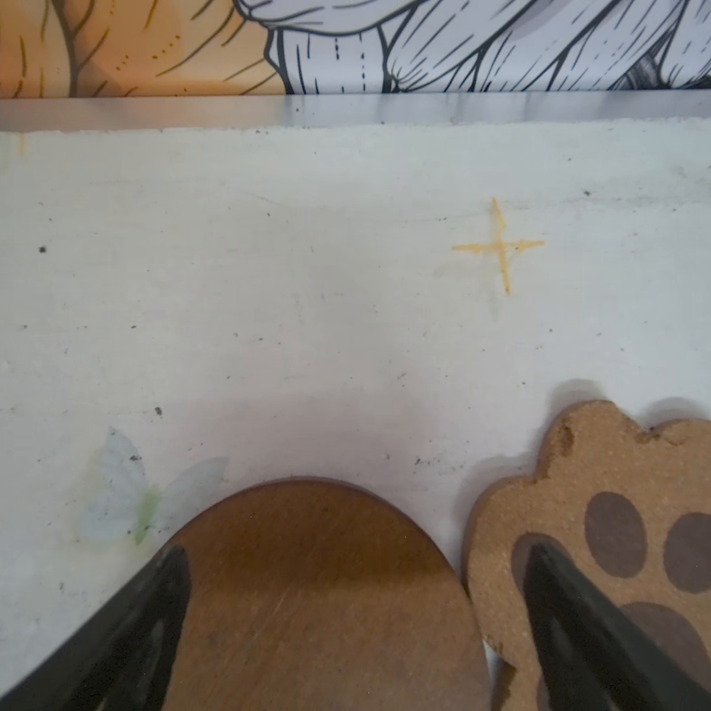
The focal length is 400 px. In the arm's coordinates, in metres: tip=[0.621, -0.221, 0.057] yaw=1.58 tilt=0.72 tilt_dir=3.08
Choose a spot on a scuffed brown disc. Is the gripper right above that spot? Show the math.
Scuffed brown disc: pixel (332, 618)
Where the gripper would land: (351, 548)
Offset right in the image ≈ -0.005 m
Offset up in the image ≈ -0.018 m
Image right, in the arm's axes = (cos(yaw), sin(yaw)) = (cos(1.58), sin(1.58)) = (-0.009, 1.000)
Image up, in the arm's axes = (-sin(yaw), cos(yaw)) = (-1.000, -0.009)
Move = offset right × image right + offset up × image up = -0.005 × (-0.009, 1.000) + (-0.018) × (-1.000, -0.009) = (0.018, -0.005) m
Target = tip + move = (0.621, -0.221) + (0.018, -0.005) = (0.639, -0.226) m
Distance to move = √(0.018² + (-0.005)²) = 0.019 m
Lined up (within 0.02 m)? 0.019 < 0.02, so yes
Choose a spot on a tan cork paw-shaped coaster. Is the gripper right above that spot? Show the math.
Tan cork paw-shaped coaster: pixel (644, 502)
Where the gripper would land: (351, 548)
Offset right in the image ≈ 0.097 m
Offset up in the image ≈ 0.010 m
Image right, in the arm's axes = (cos(yaw), sin(yaw)) = (cos(1.58), sin(1.58)) = (-0.009, 1.000)
Image up, in the arm's axes = (-sin(yaw), cos(yaw)) = (-1.000, -0.009)
Move = offset right × image right + offset up × image up = 0.097 × (-0.009, 1.000) + 0.010 × (-1.000, -0.009) = (-0.011, 0.097) m
Target = tip + move = (0.621, -0.221) + (-0.011, 0.097) = (0.610, -0.124) m
Distance to move = √((-0.011)² + 0.097²) = 0.098 m
Lined up (within 0.02 m)? 0.098 ≥ 0.02, so no
